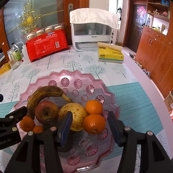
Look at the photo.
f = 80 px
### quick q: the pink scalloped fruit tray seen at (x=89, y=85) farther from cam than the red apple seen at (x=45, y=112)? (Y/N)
Y

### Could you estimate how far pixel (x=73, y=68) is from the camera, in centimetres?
36.9

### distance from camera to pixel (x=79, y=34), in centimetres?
40.9

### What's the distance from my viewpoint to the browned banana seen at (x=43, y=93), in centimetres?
20.1

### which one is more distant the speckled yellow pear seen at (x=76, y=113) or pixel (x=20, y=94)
pixel (x=20, y=94)

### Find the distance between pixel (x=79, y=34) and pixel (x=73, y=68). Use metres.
0.228

